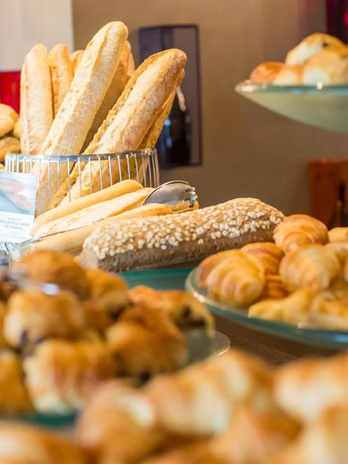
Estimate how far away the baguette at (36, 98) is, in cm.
152.8
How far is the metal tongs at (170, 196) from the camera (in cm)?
118.4
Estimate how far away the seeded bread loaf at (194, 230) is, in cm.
99.8
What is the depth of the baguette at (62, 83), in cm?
157.0
